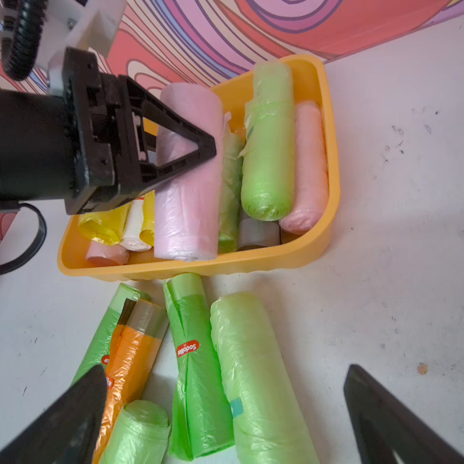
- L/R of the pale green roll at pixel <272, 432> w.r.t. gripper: Right
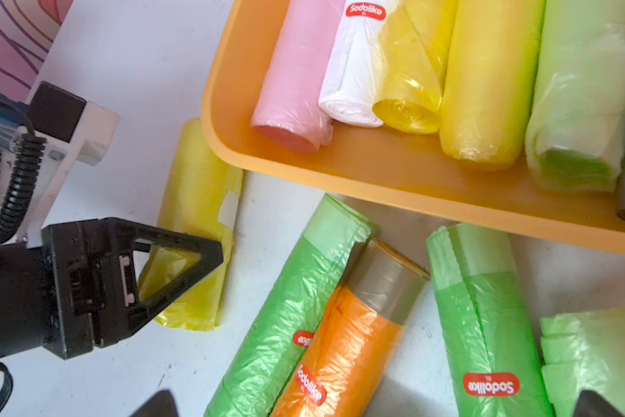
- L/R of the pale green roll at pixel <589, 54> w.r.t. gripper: Right
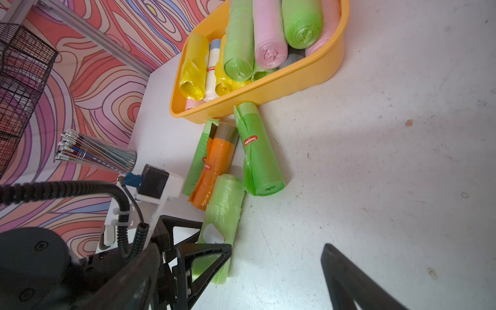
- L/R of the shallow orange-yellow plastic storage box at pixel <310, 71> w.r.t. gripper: Right
